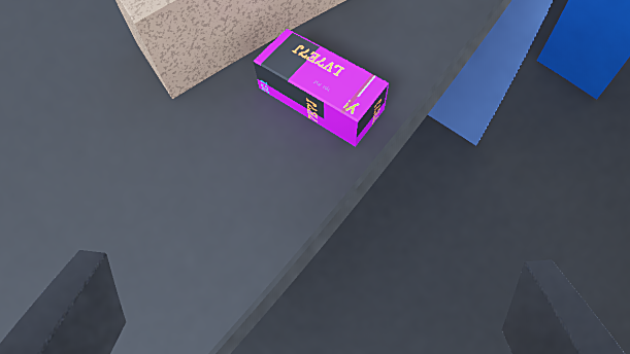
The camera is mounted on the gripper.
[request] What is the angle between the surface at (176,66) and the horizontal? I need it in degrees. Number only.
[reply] 90
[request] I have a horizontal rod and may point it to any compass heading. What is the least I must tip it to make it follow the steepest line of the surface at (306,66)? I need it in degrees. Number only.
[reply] 0
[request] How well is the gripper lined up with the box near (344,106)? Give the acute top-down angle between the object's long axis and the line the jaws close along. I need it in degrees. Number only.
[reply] 35
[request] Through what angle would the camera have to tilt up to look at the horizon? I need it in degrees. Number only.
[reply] 65
